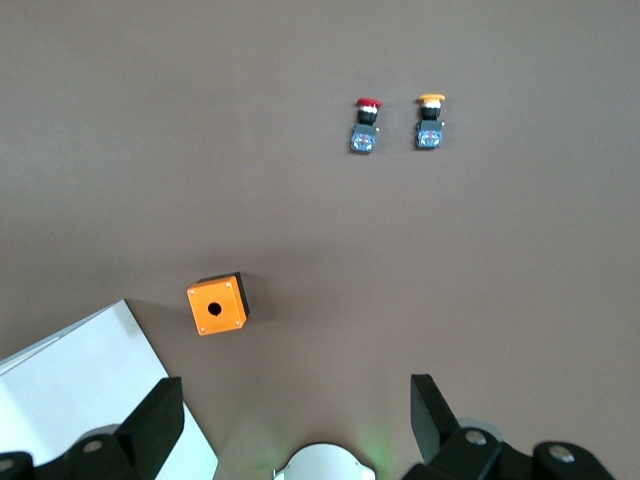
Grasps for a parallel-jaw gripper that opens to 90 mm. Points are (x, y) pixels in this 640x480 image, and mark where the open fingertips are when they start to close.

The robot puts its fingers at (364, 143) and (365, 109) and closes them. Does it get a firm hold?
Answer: No

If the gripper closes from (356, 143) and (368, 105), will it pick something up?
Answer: No

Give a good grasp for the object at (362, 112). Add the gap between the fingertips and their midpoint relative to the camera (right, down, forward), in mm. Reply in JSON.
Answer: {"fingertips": [[348, 123], [381, 129]], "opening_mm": 52, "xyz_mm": [66, -180, 603]}

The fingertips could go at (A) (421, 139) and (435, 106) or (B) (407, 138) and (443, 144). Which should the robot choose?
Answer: B

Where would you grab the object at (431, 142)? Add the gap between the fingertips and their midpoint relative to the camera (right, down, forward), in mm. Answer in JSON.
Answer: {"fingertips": [[410, 121], [445, 123]], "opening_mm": 54, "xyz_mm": [165, -185, 600]}

